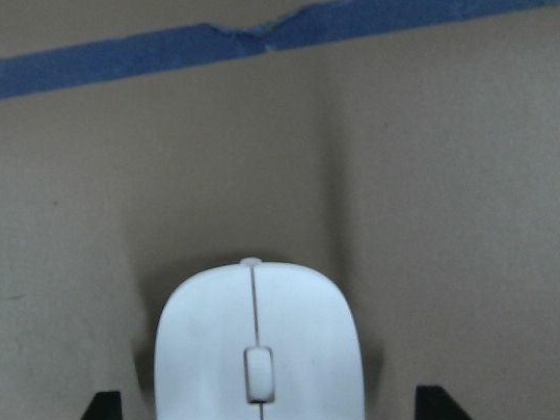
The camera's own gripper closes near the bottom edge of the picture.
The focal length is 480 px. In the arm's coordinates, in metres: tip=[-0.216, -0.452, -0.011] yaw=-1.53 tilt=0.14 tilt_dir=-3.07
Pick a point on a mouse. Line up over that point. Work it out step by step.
Mouse: at (259, 374)
Where the gripper would land: (266, 401)
Offset right in the picture: about -0.004 m
Offset up in the picture: about 0.025 m
Picture right, in the arm's axes = (cos(yaw), sin(yaw)) = (cos(-1.53), sin(-1.53)) = (0.041, -0.999)
Picture up, in the arm's axes = (-sin(yaw), cos(yaw)) = (0.999, 0.041)
Move = offset right * picture right + offset up * picture up = -0.004 * (0.041, -0.999) + 0.025 * (0.999, 0.041) = (0.025, 0.005) m
Target = tip + move = (-0.216, -0.452) + (0.025, 0.005) = (-0.191, -0.447) m
Length of the move = sqrt(0.025^2 + 0.005^2) = 0.025 m
Already lined up (within 0.02 m)? 0.025 >= 0.02, so no
